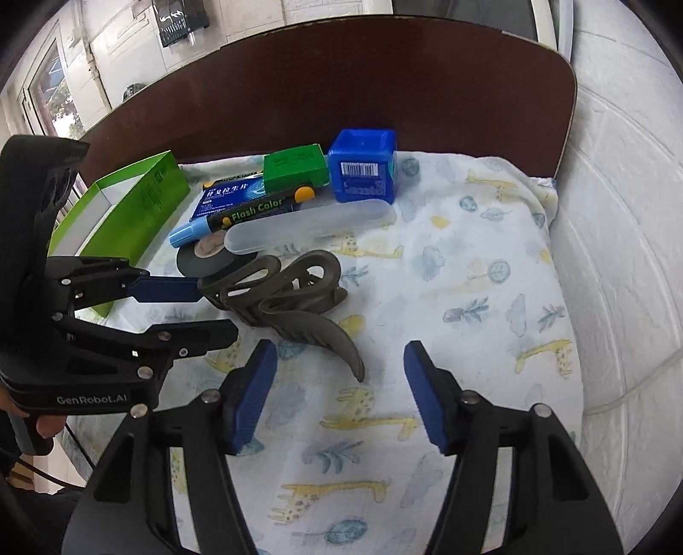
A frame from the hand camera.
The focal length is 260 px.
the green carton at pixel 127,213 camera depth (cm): 20.3
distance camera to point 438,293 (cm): 16.8
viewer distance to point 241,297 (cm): 14.8
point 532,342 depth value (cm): 13.5
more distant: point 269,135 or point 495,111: point 269,135
